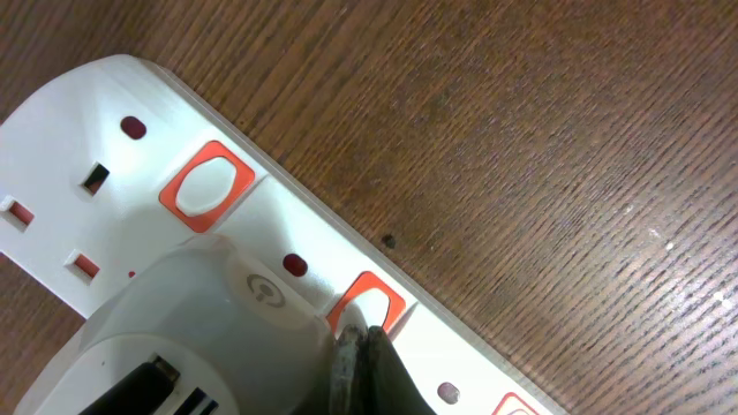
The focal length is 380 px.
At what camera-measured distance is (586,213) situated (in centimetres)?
12.2

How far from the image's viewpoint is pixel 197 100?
11.9 cm

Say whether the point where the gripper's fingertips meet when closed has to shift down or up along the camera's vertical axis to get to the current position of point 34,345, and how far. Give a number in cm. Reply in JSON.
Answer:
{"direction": "down", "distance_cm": 1.8}

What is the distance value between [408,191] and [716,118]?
99 mm

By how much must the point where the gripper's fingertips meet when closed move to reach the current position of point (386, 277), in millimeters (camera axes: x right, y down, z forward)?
(6, -15, 12)

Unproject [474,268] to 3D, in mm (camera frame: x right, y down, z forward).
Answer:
(37, 21, 127)

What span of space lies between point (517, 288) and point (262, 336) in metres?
0.090

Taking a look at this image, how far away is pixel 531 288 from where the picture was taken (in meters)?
0.126

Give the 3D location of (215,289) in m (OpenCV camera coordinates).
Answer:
(-0.029, 0.016, 0.073)

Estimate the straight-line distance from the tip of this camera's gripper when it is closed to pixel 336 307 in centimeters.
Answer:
1.4

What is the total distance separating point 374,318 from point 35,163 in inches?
4.09

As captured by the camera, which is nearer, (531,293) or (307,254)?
(307,254)

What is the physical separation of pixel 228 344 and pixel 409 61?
0.097 m

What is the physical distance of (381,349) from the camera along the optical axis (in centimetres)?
7.7

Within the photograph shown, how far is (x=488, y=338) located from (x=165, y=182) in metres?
0.114

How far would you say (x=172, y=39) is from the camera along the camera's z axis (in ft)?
0.403

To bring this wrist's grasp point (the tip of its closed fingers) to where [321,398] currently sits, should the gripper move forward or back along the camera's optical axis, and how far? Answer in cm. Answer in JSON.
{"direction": "back", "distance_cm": 3.5}

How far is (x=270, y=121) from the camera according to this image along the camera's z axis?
0.124m

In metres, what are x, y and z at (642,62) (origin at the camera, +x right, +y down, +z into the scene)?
(0.087, -0.045, 0.116)

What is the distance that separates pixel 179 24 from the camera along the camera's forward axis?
122 mm

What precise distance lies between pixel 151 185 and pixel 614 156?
14.0 cm

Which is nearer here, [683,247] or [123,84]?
[123,84]

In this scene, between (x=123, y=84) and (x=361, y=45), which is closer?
(x=123, y=84)

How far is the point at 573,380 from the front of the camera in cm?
13.0

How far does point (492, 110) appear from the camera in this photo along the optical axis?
0.395 feet
